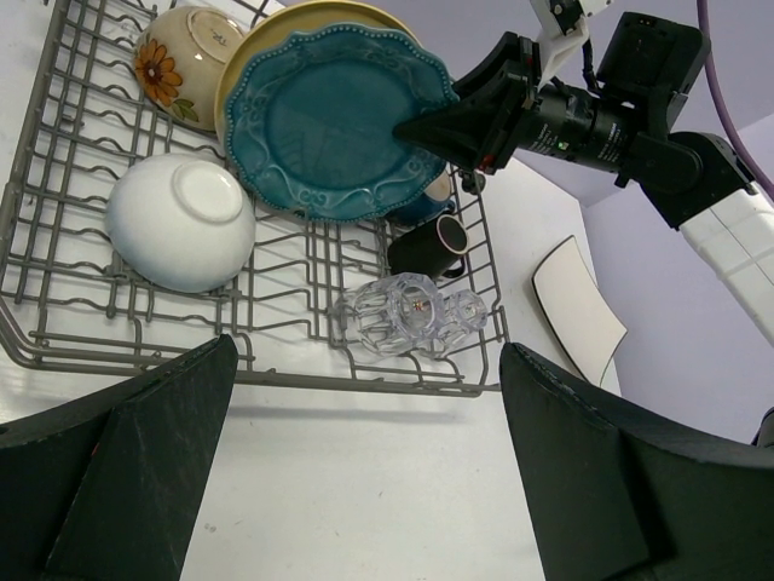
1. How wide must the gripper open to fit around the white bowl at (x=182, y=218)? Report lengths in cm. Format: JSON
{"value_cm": 11.0}
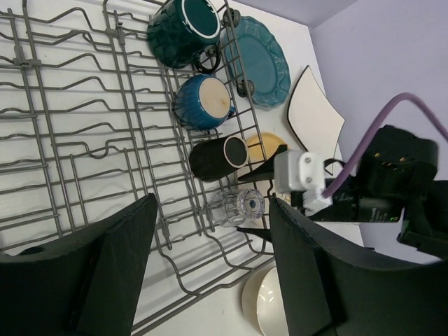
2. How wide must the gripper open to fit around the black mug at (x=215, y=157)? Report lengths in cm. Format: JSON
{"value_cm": 5.8}
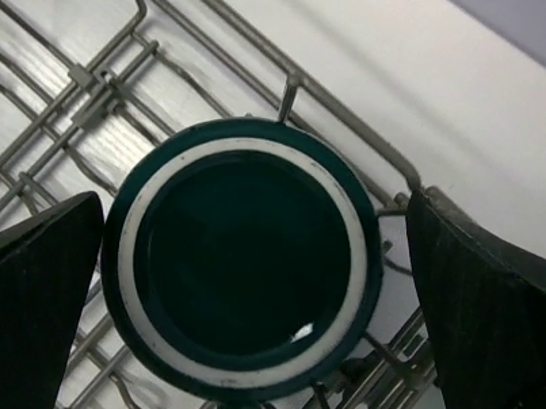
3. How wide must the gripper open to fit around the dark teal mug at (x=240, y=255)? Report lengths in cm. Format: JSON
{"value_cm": 7.6}
